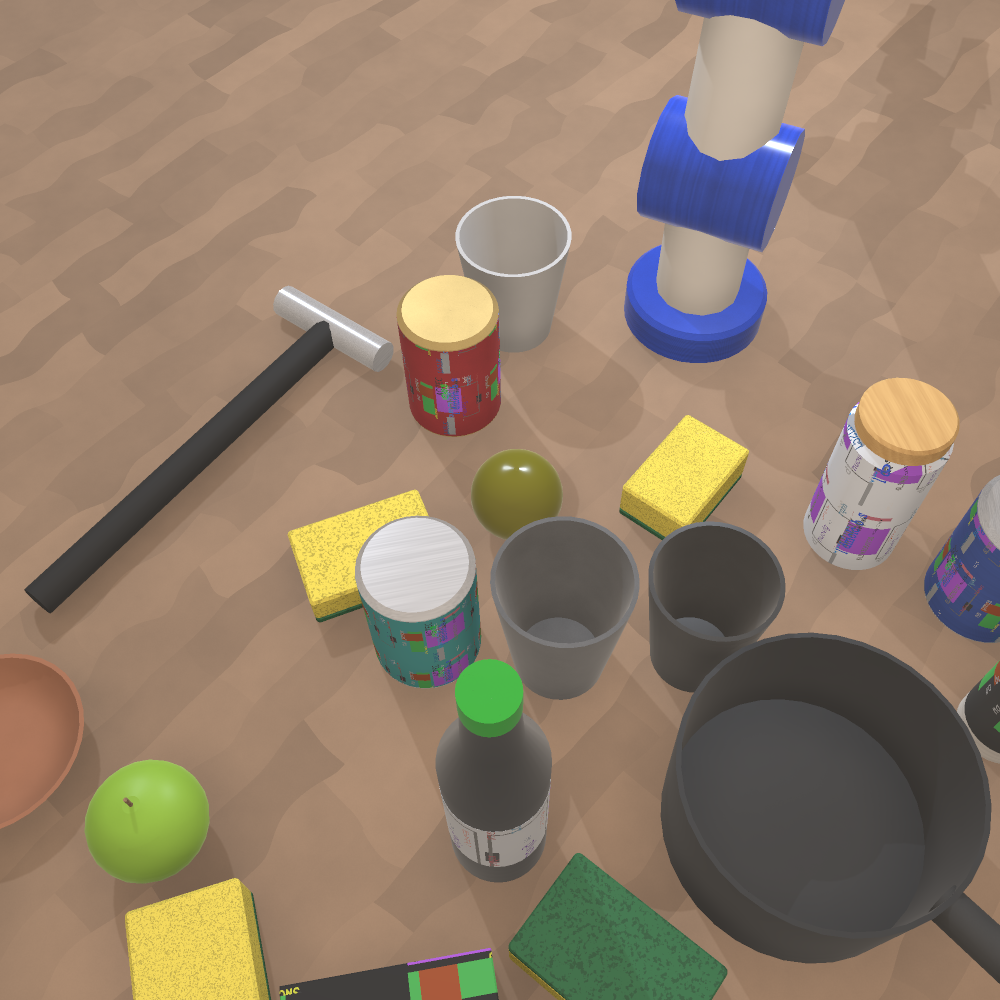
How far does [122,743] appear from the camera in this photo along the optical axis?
677 millimetres

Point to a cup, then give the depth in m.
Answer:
[709, 598], 0.694 m

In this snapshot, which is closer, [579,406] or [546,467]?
[546,467]

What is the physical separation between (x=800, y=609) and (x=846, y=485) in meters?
0.10

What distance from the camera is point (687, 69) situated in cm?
106.1

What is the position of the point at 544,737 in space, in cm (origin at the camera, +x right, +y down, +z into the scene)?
(2.3, 12.2, 52.7)

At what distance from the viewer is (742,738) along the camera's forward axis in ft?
2.19

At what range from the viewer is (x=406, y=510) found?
0.74 meters

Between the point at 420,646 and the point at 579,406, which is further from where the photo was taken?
the point at 579,406

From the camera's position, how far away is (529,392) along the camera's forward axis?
832mm

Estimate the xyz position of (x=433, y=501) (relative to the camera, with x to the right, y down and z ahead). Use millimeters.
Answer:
(-51, 1, 777)

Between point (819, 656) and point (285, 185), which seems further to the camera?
point (285, 185)

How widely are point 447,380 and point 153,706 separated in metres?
0.30

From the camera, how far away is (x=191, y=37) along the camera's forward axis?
3.629ft

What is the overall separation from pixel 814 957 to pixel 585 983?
0.430 ft

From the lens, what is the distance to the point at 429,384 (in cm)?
75.5

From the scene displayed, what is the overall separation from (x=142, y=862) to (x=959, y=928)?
443mm

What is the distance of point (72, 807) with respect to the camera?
655 millimetres

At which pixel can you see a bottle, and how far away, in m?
(494,775), 0.488 m
